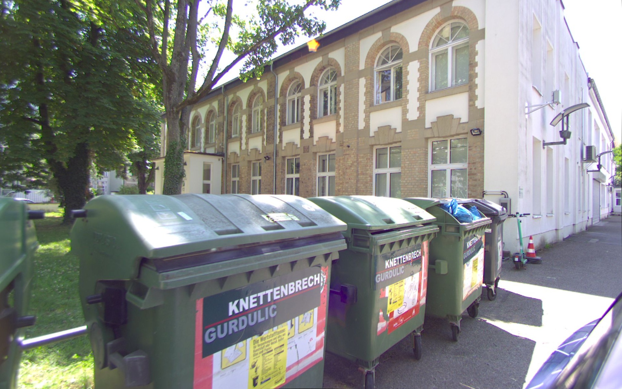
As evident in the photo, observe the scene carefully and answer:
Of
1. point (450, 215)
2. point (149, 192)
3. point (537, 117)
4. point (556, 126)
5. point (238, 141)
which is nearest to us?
point (149, 192)

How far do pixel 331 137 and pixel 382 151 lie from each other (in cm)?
214

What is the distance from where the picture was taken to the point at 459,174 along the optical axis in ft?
32.8

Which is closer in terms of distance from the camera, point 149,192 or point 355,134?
point 149,192

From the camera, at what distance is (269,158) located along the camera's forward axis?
1559cm

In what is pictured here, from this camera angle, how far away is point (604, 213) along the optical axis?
26946 mm

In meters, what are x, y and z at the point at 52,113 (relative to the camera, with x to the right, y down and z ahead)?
(-11.68, -3.43, 14.78)

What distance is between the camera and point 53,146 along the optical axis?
547 inches

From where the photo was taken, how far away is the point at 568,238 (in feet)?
41.2

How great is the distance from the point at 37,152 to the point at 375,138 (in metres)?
12.5

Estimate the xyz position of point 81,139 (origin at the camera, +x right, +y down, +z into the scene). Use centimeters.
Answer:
(-829, -180, 1182)

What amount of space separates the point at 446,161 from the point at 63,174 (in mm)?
15275

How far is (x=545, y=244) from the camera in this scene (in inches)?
399

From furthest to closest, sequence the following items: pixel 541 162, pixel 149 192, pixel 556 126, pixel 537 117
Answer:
pixel 556 126 > pixel 541 162 > pixel 537 117 > pixel 149 192

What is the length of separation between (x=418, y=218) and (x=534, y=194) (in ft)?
31.0

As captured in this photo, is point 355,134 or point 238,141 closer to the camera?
point 355,134

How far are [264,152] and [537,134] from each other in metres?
11.1

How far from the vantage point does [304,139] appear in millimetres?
14044

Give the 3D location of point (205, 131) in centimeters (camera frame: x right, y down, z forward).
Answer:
(-662, -374, 2093)

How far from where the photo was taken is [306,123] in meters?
14.0

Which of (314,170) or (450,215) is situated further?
(314,170)

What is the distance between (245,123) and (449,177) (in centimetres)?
1132

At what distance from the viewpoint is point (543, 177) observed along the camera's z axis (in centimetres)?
1000
